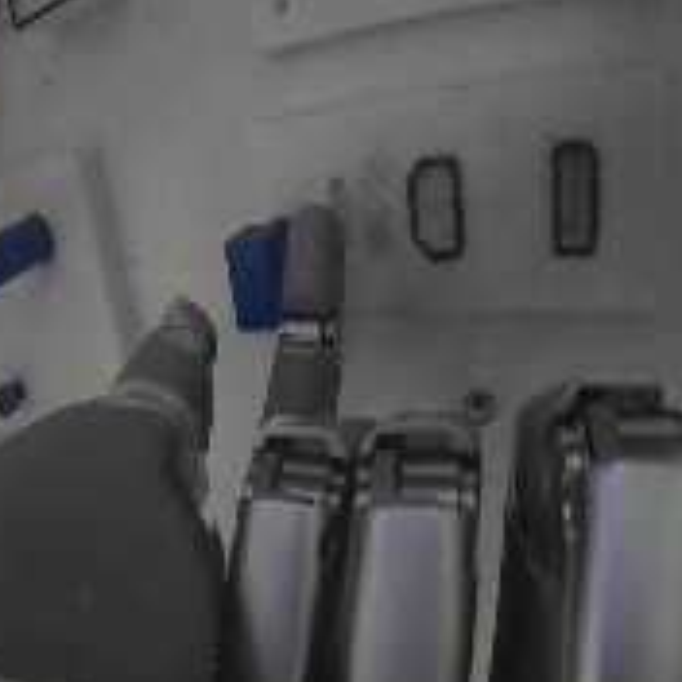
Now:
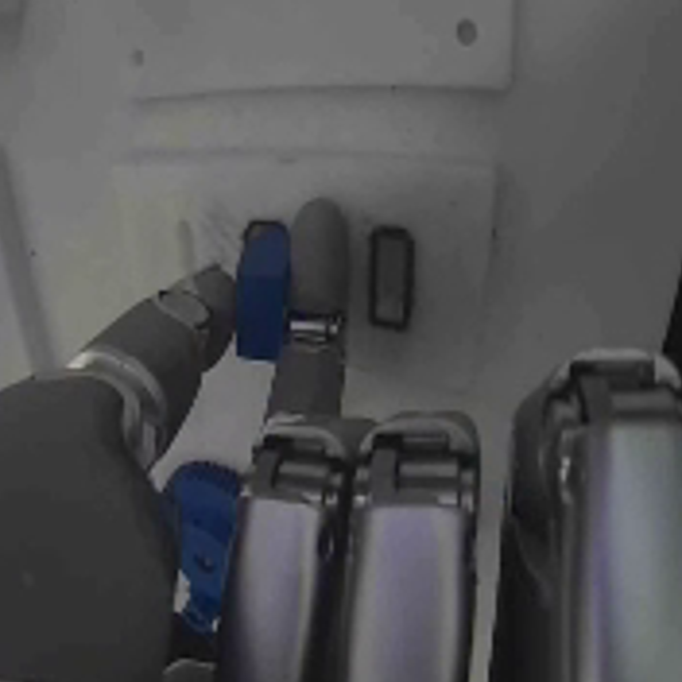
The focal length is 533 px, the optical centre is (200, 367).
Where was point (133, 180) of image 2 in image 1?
[274, 141]
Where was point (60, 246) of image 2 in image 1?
[169, 246]
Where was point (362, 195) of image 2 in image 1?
[542, 112]
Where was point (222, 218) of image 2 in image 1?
[384, 166]
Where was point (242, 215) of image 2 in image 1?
[407, 157]
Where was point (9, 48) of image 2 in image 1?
[113, 30]
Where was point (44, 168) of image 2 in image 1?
[153, 158]
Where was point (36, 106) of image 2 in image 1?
[145, 89]
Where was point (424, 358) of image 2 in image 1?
[610, 284]
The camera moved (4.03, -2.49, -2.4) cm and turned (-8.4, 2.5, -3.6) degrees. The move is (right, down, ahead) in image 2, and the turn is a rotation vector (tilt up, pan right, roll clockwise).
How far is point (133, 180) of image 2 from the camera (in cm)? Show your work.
In image 1: (274, 141)
Lens distortion: too large to triangulate
Depth by eye ≈ 16.5 cm
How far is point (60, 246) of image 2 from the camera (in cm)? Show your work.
In image 1: (169, 246)
Lens distortion: too large to triangulate
Depth by eye ≈ 21.0 cm
